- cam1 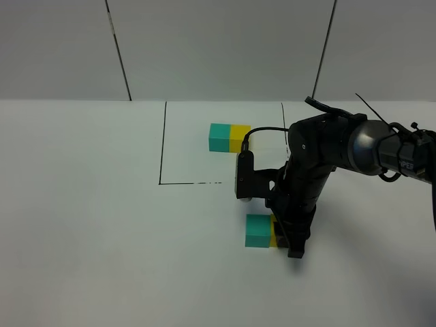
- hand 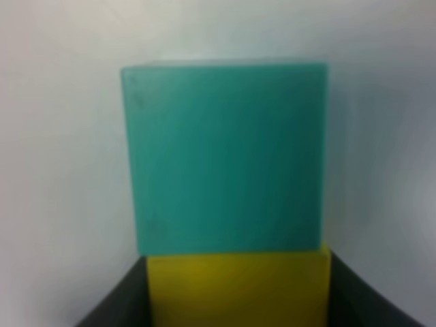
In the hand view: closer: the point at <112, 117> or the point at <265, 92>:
point at <265, 92>
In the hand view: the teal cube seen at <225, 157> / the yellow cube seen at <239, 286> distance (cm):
3.3
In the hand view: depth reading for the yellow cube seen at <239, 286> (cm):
9.7
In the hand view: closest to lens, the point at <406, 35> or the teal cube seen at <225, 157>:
teal cube seen at <225, 157>
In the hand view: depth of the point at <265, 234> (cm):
9.4
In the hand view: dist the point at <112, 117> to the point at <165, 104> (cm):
3.7
